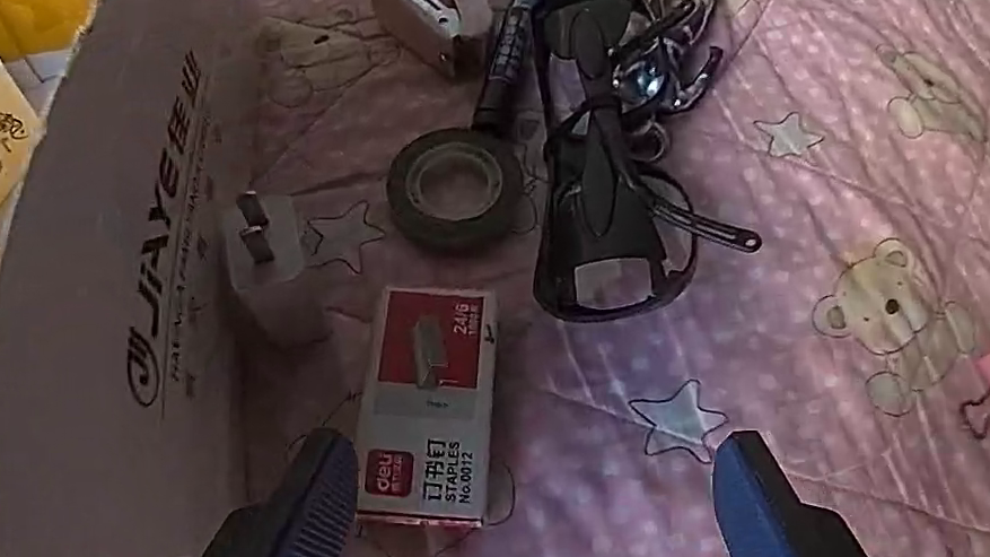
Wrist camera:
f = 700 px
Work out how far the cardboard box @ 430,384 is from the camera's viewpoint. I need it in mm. Around 195 millimeters.
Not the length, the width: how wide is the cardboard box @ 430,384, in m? My estimate is 0.037 meters.
